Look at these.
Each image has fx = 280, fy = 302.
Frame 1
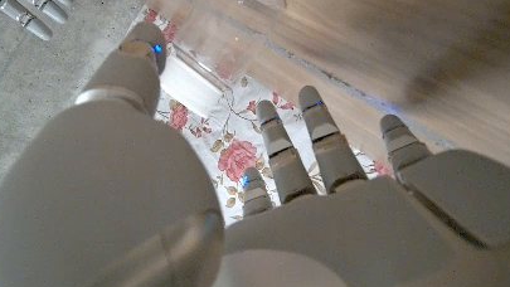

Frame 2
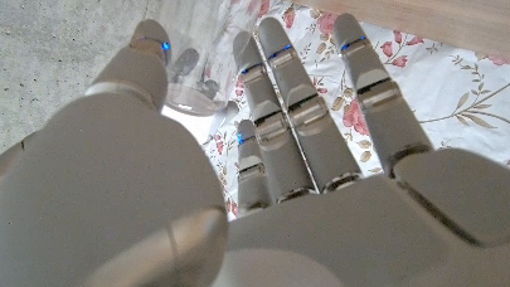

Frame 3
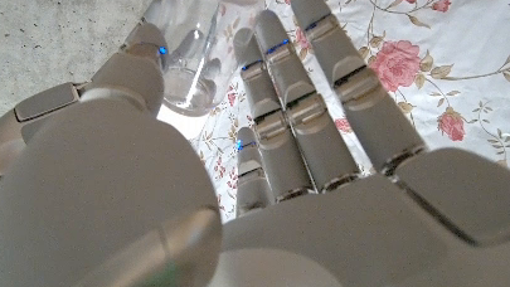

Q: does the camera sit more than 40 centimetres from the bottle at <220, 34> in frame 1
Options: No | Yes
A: No
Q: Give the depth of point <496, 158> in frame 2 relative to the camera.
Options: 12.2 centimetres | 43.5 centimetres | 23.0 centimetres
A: 43.5 centimetres
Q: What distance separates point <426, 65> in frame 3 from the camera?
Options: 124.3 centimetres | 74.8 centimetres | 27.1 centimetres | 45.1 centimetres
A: 45.1 centimetres
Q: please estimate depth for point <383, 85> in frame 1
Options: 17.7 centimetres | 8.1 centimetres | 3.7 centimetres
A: 17.7 centimetres
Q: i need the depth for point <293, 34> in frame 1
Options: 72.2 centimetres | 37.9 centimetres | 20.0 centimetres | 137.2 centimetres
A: 20.0 centimetres
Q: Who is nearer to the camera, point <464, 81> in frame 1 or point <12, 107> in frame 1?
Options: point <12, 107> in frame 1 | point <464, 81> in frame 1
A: point <464, 81> in frame 1
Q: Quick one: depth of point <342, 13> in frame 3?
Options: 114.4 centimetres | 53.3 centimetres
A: 53.3 centimetres
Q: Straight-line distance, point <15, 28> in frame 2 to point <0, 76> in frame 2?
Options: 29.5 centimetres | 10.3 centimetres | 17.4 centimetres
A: 10.3 centimetres
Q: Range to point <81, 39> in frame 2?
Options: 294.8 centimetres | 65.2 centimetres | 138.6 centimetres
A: 65.2 centimetres
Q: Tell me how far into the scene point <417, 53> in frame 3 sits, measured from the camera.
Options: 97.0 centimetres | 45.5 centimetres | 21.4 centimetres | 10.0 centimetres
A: 45.5 centimetres
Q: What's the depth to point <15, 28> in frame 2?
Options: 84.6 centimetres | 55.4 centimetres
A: 55.4 centimetres
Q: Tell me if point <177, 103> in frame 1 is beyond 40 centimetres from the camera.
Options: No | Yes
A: Yes
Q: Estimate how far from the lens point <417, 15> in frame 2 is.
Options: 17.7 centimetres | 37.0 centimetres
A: 37.0 centimetres
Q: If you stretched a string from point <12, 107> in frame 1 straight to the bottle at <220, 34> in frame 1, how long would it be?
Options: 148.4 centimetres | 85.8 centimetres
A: 85.8 centimetres
